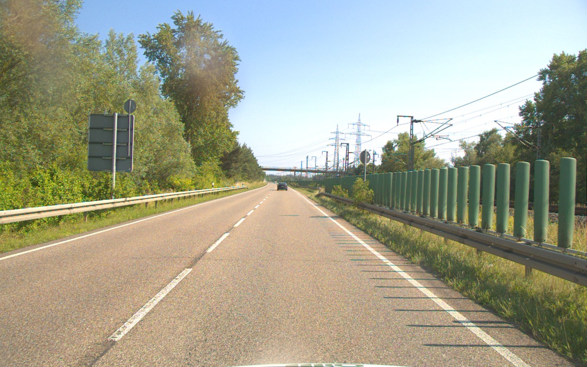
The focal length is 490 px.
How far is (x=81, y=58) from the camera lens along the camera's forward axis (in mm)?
22969

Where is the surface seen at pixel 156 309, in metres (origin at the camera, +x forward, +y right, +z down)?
(5.94, -1.70, 1.47)

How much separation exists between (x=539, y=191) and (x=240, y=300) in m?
4.77

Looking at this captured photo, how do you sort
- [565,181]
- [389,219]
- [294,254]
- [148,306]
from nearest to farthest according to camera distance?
[148,306]
[565,181]
[294,254]
[389,219]

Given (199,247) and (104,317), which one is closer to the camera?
(104,317)

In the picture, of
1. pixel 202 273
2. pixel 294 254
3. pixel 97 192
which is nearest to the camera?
pixel 202 273

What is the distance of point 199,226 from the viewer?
16.7 metres

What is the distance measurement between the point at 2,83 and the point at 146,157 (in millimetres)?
20776

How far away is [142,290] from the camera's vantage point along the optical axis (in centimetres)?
689

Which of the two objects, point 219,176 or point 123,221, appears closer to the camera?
point 123,221

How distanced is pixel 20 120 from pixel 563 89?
265ft

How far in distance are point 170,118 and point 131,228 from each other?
34.6 metres

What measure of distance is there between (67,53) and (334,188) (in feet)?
76.4

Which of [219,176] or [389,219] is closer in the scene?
[389,219]

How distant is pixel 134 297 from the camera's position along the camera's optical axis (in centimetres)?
650

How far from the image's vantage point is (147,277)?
25.9ft

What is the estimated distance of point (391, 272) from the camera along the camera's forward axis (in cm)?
854

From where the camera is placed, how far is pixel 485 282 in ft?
23.4

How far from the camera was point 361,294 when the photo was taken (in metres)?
6.72

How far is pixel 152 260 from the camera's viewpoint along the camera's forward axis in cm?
954

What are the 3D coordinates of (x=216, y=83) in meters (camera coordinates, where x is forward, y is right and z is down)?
(61.03, -10.08, -11.48)

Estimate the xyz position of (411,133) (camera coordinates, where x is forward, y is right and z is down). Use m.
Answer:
(49.05, 11.27, -4.42)

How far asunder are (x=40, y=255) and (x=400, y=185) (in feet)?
36.5
